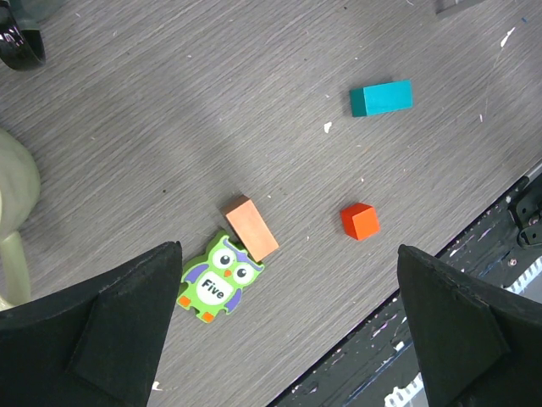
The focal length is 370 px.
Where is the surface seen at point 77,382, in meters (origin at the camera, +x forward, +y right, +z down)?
(0.080, -0.041, 0.039)

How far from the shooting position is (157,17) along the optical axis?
280 millimetres

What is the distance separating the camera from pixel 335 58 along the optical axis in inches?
12.81

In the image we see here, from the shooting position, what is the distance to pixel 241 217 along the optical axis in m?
0.300

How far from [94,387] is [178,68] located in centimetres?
25.3

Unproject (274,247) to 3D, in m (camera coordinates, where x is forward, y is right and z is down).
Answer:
(0.312, 0.004, 0.037)

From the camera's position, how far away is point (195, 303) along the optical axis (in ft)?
1.010

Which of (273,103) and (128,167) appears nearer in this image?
(128,167)

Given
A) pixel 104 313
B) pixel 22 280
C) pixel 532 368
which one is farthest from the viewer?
pixel 22 280

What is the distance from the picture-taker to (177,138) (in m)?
0.299

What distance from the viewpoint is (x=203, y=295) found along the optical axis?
308mm

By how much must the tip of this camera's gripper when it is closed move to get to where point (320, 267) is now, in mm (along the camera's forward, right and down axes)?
(209, 42, 44)

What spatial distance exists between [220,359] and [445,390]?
0.279 metres

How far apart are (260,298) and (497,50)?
358mm

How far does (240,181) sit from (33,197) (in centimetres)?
14.9

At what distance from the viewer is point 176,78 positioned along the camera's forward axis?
11.46 inches

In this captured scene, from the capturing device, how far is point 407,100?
1.067 feet

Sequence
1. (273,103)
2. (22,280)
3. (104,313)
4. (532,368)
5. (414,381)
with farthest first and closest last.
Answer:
(414,381), (273,103), (22,280), (104,313), (532,368)

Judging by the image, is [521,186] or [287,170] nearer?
[287,170]

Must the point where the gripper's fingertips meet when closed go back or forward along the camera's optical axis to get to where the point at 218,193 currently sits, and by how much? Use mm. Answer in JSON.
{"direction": "forward", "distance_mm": 167}

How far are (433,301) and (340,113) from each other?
0.838ft

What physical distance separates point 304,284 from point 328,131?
0.148 meters

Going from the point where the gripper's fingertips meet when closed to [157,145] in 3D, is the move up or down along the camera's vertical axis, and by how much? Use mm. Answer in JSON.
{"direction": "up", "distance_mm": 65}

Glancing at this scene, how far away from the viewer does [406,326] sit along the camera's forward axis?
1.319 feet

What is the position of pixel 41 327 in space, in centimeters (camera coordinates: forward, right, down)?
(7.0, -4.2, 2.3)

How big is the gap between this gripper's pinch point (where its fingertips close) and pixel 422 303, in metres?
0.055

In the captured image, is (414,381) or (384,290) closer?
(384,290)
